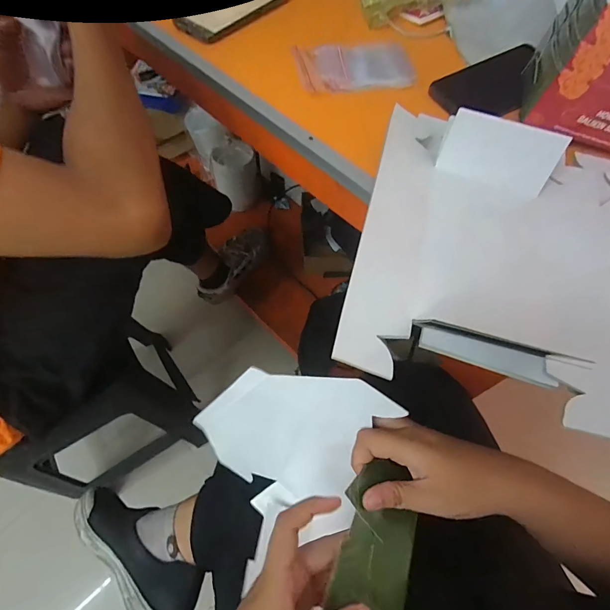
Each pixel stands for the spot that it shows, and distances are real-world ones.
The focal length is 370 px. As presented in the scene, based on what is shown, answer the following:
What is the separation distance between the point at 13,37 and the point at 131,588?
70.0 centimetres

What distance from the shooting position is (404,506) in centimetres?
27.7

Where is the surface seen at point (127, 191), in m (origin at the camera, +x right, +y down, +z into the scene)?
(-0.148, -0.094, 0.307)

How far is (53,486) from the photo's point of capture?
0.733 m

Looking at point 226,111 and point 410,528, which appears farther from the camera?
point 226,111

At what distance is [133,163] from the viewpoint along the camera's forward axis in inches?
12.36

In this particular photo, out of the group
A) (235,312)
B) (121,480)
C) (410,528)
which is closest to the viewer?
(410,528)

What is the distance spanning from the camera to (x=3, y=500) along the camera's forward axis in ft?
3.647

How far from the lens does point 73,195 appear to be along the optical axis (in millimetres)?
278

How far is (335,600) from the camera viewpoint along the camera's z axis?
0.243m

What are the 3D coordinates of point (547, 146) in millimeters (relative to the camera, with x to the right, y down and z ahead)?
(227, -149, 346)

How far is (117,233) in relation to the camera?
303 mm

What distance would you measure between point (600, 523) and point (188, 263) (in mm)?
839

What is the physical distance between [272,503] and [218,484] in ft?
0.359

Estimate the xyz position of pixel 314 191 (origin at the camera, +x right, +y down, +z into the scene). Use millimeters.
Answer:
(12, -136, 445)

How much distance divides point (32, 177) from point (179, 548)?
0.458 metres

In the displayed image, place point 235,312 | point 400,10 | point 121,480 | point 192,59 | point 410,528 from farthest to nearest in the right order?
1. point 235,312
2. point 121,480
3. point 400,10
4. point 192,59
5. point 410,528

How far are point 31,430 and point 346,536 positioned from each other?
494 mm

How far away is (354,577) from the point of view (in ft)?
0.836

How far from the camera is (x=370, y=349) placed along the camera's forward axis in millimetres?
283

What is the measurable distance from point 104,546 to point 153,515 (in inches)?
2.97

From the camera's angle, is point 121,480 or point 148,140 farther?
point 121,480

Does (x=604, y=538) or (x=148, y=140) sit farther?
(x=148, y=140)
